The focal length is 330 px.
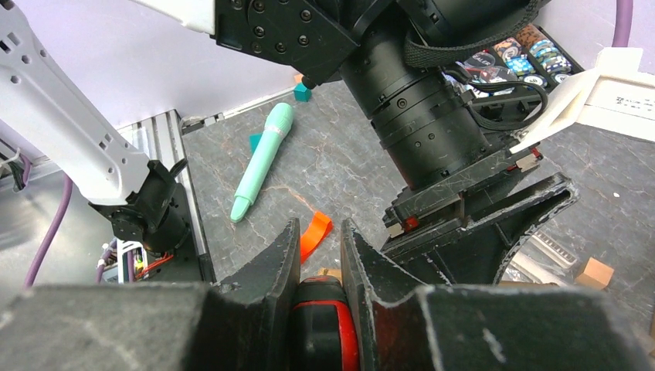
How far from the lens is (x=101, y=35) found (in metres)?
0.548

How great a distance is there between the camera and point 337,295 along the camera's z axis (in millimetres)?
98

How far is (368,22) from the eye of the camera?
174 millimetres

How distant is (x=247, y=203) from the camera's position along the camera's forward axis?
502mm

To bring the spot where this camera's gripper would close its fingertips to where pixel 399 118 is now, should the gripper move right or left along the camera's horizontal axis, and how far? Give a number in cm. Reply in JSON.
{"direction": "right", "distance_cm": 4.6}

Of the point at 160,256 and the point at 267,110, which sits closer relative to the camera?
the point at 160,256

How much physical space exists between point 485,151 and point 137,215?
0.372 metres

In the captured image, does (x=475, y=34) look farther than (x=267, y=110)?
No

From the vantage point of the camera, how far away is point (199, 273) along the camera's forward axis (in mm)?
453

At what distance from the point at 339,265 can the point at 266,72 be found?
471 mm

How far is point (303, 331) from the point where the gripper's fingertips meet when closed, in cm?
7.0

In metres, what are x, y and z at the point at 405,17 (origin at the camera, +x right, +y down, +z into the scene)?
(0.046, -0.099, 0.194)

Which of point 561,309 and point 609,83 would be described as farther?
point 609,83

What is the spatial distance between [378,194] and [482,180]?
0.330 m

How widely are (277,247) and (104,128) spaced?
31.8 cm

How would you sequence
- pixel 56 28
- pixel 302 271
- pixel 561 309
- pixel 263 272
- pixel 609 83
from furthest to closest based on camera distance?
pixel 56 28 → pixel 302 271 → pixel 609 83 → pixel 263 272 → pixel 561 309

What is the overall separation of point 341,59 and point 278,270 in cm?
13.4

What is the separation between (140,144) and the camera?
2.103ft

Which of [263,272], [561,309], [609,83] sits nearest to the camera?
[561,309]

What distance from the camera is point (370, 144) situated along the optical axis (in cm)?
57.0

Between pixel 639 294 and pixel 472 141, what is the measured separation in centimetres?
36.7

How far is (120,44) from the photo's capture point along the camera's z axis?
56.8cm

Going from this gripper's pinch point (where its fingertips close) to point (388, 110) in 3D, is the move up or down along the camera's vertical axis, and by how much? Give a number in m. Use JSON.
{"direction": "up", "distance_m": 0.063}

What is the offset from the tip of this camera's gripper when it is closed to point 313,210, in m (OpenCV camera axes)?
(-0.017, 0.020, 0.355)

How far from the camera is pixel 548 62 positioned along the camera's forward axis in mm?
548

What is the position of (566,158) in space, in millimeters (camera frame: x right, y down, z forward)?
(367, -42, 505)

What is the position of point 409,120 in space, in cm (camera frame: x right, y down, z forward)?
(4.9, -3.9, 19.6)
